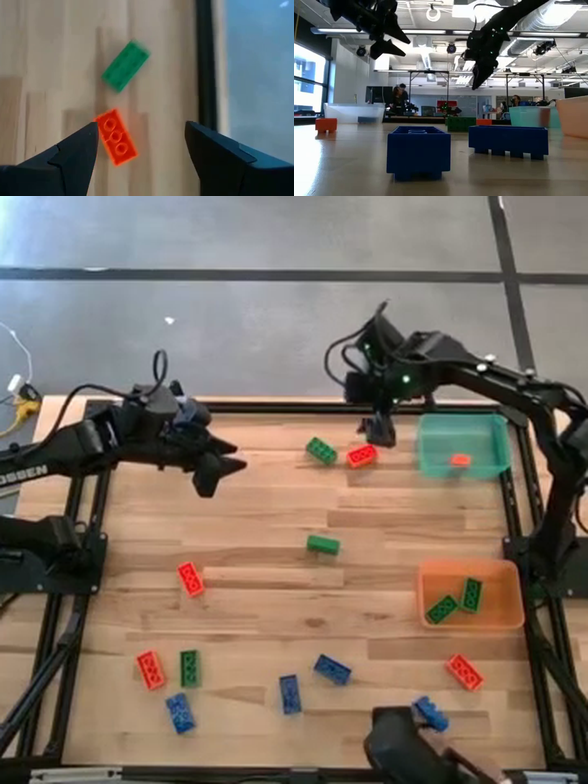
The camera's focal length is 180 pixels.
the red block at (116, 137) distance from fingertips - 10.9 centimeters.
